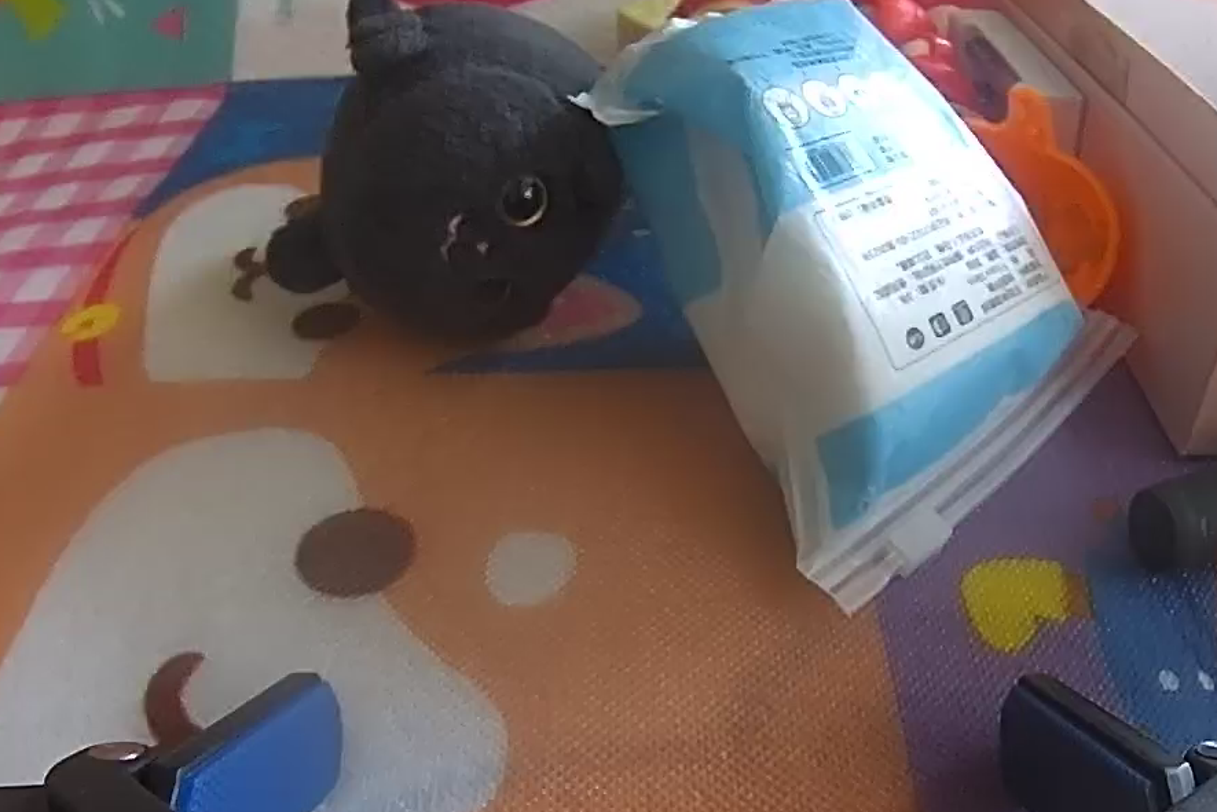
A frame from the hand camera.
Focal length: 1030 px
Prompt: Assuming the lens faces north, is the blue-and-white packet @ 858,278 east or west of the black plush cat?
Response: east

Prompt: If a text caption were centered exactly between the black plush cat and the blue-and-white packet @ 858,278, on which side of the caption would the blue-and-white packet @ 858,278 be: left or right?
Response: right

